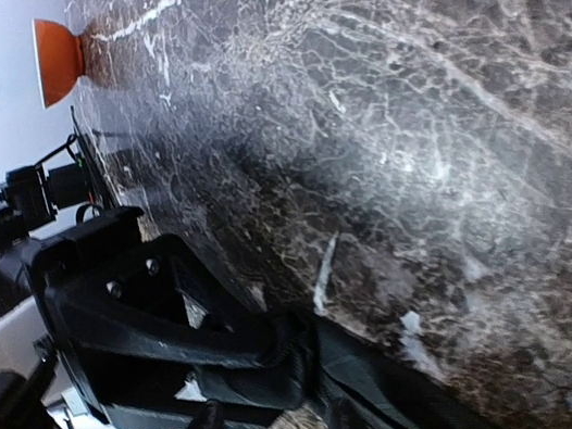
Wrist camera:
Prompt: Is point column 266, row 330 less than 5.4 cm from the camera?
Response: Nope.

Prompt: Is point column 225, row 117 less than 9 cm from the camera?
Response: Nope.

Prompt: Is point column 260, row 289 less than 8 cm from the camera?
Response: Nope.

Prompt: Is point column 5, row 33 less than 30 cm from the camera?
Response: Nope.

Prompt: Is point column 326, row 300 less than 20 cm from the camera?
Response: Yep.

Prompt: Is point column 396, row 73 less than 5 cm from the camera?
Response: Nope.

